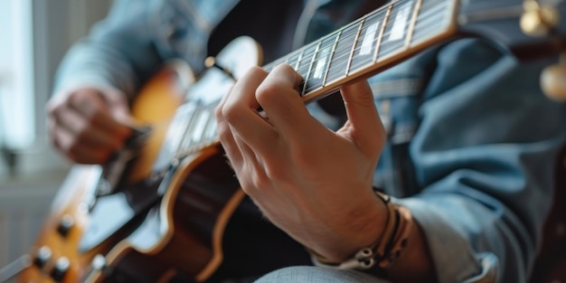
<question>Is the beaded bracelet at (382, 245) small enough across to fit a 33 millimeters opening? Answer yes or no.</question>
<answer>No.</answer>
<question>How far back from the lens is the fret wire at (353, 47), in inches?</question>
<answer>Approximately 26.3 inches.</answer>
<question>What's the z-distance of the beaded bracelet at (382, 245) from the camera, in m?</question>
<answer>Approximately 0.763 meters.</answer>
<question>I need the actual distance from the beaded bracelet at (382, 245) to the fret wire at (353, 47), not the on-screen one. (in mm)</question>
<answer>Approximately 163 millimeters.</answer>
